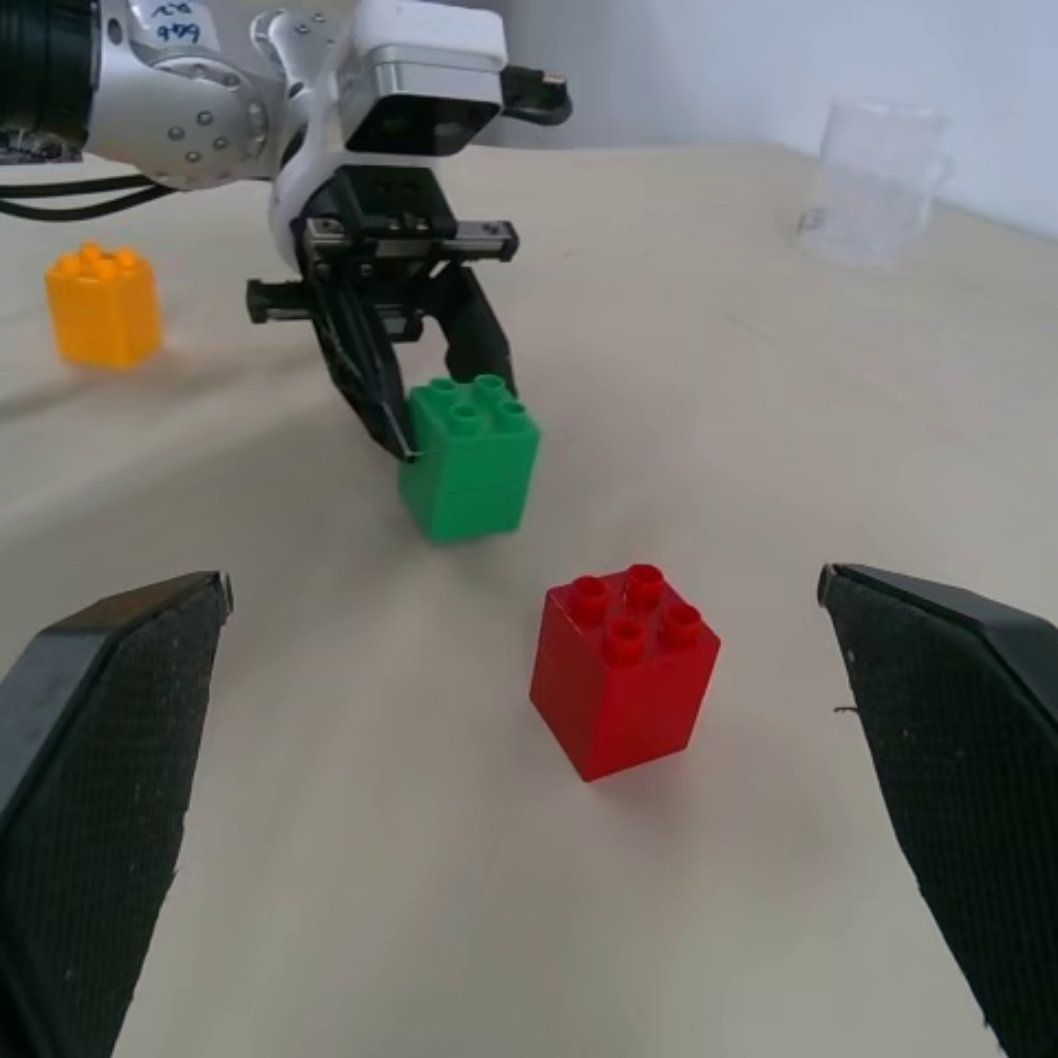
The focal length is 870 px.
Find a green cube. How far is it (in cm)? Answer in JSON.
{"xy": [466, 483], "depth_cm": 26.9}
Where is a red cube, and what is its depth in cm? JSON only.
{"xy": [627, 655], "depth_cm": 19.2}
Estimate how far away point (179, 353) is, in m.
0.379
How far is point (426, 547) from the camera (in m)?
0.280
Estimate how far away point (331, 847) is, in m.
0.189
